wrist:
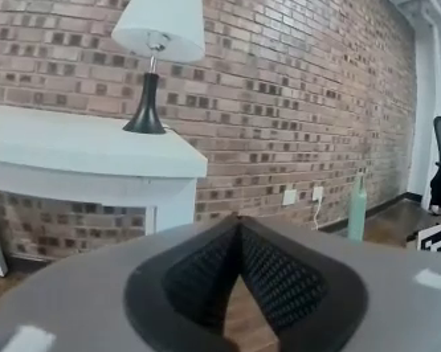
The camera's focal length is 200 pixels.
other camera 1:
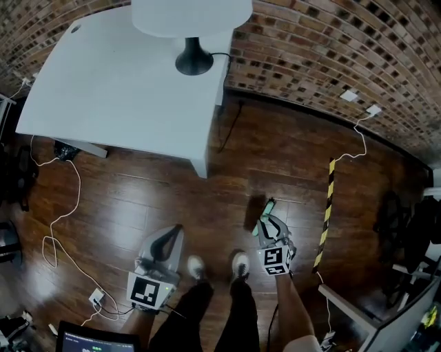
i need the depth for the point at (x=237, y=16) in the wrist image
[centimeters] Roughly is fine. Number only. 76
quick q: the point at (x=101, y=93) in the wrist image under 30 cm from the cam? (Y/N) N
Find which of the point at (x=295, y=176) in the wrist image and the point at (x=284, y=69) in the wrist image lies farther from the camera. point at (x=295, y=176) in the wrist image
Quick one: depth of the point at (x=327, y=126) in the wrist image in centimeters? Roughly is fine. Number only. 118
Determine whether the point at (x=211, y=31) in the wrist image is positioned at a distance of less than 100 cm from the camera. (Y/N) Y
